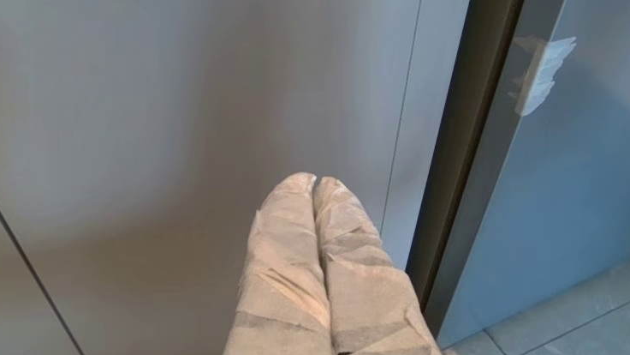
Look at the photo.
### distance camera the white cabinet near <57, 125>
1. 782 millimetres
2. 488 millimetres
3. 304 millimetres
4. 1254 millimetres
2

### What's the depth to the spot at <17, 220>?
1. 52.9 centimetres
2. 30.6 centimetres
1

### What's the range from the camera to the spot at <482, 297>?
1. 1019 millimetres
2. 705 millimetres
1

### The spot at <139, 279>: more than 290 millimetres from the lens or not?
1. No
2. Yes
2

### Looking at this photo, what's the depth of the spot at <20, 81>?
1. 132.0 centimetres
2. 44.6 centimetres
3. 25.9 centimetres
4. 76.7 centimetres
2

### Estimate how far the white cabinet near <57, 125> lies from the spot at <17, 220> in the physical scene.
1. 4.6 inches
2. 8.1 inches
1

